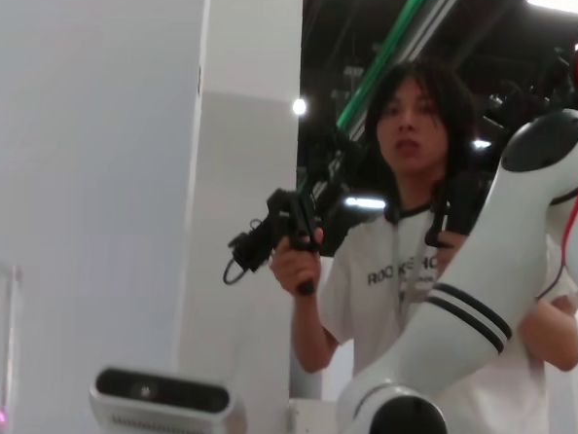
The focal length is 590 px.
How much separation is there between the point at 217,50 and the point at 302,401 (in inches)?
47.92

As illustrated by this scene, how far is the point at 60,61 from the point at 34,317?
1.170 ft

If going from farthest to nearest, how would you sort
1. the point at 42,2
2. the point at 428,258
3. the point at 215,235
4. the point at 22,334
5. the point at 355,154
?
1. the point at 215,235
2. the point at 355,154
3. the point at 428,258
4. the point at 42,2
5. the point at 22,334

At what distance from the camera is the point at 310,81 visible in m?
5.16

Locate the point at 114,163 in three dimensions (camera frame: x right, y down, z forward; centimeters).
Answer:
(-23.8, -7.2, 81.0)

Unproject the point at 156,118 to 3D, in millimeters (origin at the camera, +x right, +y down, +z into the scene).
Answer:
(-188, -140, 841)

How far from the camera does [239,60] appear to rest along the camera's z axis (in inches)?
81.91

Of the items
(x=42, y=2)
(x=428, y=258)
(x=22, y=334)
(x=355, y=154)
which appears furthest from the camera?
(x=355, y=154)

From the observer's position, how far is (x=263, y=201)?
1.95 metres

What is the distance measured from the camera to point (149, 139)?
2.723ft

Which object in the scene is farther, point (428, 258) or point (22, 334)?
point (428, 258)

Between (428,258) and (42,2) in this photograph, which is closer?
(42,2)

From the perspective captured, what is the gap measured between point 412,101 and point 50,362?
739mm

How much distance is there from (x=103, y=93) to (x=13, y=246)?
0.24m

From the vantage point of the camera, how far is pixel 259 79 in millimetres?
2075

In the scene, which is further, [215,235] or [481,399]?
[215,235]

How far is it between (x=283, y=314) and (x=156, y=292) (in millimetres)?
1099

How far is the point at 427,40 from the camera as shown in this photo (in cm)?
391.0

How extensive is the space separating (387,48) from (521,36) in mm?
1294

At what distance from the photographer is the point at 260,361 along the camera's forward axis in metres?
1.79

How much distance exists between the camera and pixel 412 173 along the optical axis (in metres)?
1.12

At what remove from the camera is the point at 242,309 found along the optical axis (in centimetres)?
181.7

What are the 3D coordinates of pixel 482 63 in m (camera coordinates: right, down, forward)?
(1.606, -1.277, 5.002)
